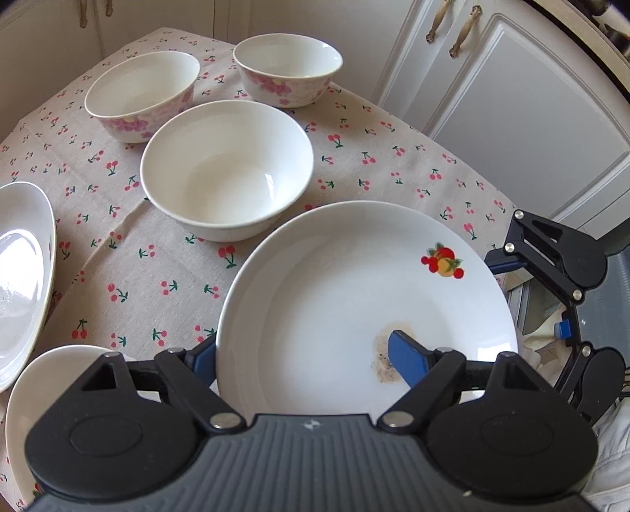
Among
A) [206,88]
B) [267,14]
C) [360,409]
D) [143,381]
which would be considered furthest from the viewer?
[267,14]

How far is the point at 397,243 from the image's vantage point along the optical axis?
17.4 centimetres

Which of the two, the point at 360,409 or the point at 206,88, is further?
the point at 206,88

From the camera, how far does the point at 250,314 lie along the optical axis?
13.8cm

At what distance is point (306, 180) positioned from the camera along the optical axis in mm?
165

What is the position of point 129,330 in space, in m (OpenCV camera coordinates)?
(-0.122, 0.043, 0.165)

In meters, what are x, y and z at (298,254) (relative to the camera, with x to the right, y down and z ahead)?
(-0.007, -0.005, 0.154)

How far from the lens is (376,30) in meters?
0.496

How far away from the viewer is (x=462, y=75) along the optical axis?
47.2 centimetres

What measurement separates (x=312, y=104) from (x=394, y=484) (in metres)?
0.317

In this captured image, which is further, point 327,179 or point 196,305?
point 327,179

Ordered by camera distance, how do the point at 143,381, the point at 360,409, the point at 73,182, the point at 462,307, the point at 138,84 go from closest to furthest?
the point at 143,381, the point at 360,409, the point at 462,307, the point at 73,182, the point at 138,84

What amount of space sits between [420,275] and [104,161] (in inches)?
11.08

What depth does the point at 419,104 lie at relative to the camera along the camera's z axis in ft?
1.941

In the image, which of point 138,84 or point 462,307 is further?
point 138,84

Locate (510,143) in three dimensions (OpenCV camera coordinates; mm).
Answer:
(460, -282, 523)

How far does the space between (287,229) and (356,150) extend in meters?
0.154

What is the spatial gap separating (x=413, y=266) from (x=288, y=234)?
8.3 centimetres

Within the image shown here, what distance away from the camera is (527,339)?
0.194 meters

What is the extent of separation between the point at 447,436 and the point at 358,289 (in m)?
0.120

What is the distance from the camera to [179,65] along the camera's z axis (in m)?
0.214

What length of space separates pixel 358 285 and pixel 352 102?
0.763ft

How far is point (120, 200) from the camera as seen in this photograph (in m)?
0.199
